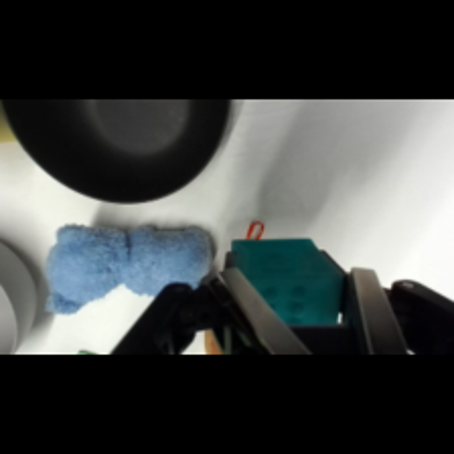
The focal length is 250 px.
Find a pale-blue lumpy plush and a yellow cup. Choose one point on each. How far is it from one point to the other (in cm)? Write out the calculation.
Pale-blue lumpy plush: at (84, 266), depth: about 20.6 cm
Yellow cup: at (3, 122), depth: about 19.8 cm
Difference across the image: about 13.3 cm
Depth difference = 20.6 - 19.8 = 0.8 cm
Straight-line distance = sqrt(difference across the image^2 + depth difference^2) = sqrt(13.3^2 + 0.8^2) = 13.3 cm
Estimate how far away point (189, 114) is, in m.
0.238
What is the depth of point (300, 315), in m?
0.122
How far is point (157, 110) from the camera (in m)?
0.237
